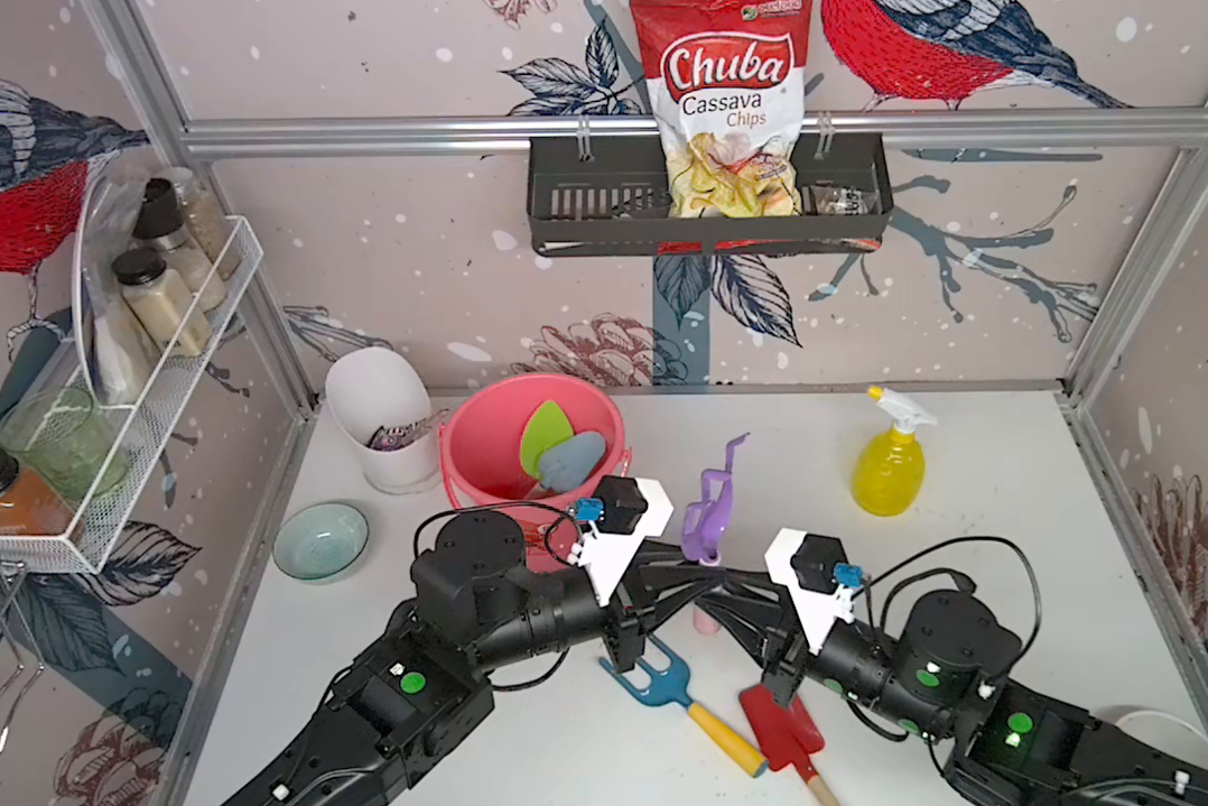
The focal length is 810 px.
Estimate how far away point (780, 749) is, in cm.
88.6
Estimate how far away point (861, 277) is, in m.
1.165
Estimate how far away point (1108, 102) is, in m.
0.965
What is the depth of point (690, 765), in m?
0.886
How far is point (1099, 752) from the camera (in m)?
0.531
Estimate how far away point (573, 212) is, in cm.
95.1
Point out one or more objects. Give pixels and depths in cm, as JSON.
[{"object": "yellow spray bottle", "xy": [891, 464], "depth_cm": 102.1}, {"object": "small green ceramic bowl", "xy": [310, 539], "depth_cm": 102.9}, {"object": "red cassava chips bag", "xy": [724, 71], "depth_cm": 81.5}, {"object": "white paper cup", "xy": [379, 398], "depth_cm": 105.0}]
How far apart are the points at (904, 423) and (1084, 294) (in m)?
0.434
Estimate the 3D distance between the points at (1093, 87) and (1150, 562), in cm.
61.2
